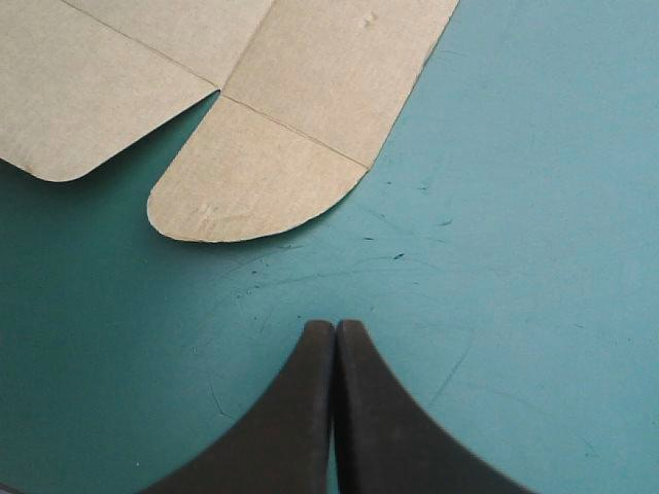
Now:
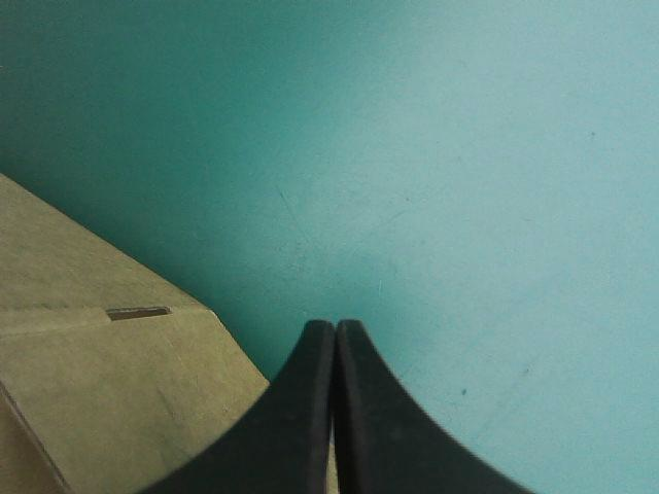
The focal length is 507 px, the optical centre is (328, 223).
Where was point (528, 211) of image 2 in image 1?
out of view
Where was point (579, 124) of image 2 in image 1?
out of view
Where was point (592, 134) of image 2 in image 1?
out of view
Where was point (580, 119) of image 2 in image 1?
out of view
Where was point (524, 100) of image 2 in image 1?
out of view
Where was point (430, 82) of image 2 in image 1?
out of view
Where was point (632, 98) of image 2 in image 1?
out of view
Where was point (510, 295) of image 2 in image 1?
out of view
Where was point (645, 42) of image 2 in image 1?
out of view
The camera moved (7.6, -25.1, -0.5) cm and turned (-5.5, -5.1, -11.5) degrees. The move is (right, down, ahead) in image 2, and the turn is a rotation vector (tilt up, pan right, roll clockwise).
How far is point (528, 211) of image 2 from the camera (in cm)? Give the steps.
Match in image 1: out of view, so can't triangulate
Estimated depth ≈ 31.0 cm
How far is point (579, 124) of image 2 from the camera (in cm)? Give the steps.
Match in image 1: out of view, so can't triangulate
Estimated depth ≈ 31.5 cm
